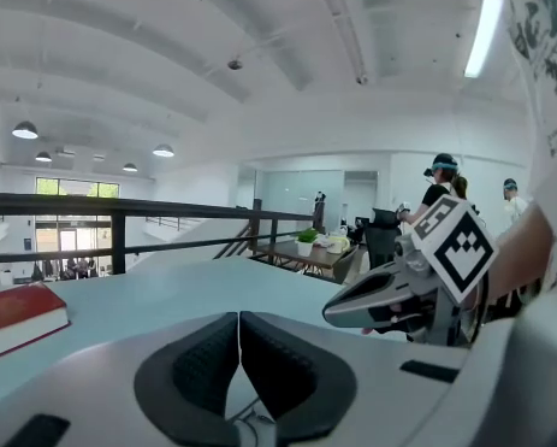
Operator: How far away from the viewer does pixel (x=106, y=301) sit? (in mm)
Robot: 308
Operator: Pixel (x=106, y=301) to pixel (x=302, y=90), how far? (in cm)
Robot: 449.0
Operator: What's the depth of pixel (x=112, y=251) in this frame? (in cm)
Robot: 58.2
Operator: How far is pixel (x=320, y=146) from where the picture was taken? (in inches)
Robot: 133.1
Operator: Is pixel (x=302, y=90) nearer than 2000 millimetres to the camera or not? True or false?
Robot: False
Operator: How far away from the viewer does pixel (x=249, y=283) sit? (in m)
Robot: 0.640
